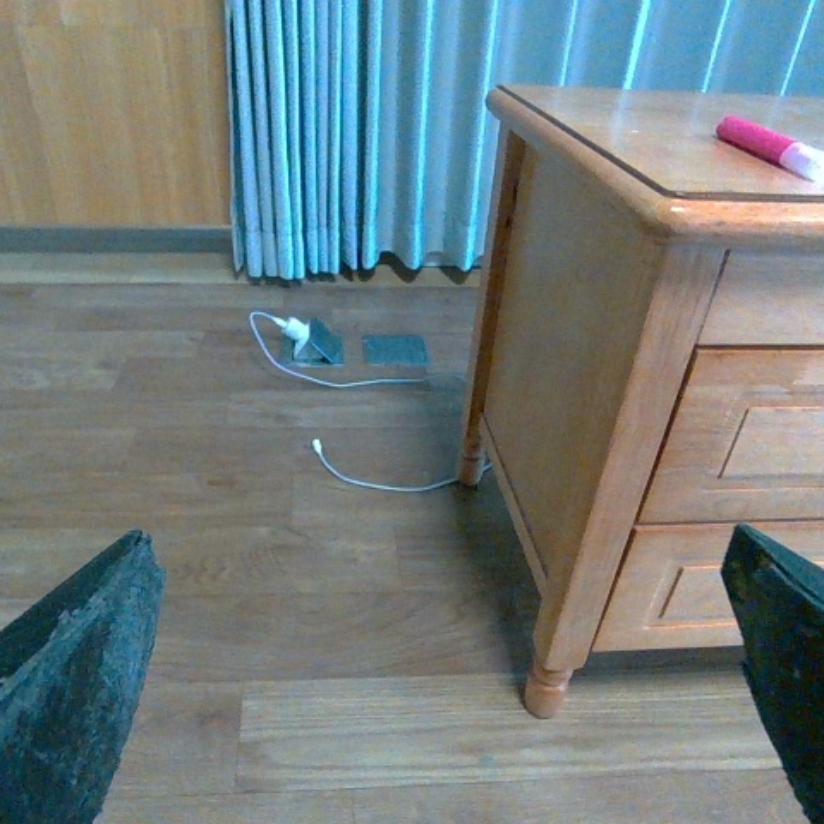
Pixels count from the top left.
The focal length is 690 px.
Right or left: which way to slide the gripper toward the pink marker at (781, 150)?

right

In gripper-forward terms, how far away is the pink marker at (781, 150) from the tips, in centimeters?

37.2

